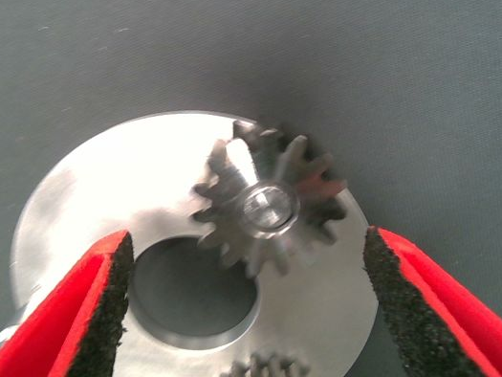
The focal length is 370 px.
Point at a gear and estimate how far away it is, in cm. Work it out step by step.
Position in the image: (272, 195)
Edge pixels: (244, 258), (299, 136)
Span in pixels = √((299 - 244)² + (258 - 136)²) = 134 px
Actual span ≈ 4.0 cm
Distance from the camera = focal length · actual span / span in pixels = 370 · 4.0 / 134 = 11.0 cm
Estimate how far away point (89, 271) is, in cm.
7.9
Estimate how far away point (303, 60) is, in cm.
12.1
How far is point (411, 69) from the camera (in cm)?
12.0
